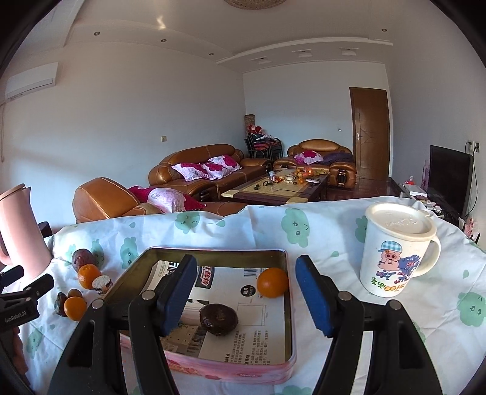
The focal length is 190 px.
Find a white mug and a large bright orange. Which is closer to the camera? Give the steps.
White mug: pixel (400, 233), depth: about 13.4 cm
Large bright orange: pixel (272, 283), depth: about 19.4 cm
Compare the depths: 13.4 < 19.4
Closer: white mug
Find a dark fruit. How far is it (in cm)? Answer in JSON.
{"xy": [218, 318], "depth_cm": 15.7}
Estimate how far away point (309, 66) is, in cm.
319.3
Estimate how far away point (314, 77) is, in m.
3.269
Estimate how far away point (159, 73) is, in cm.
219.9
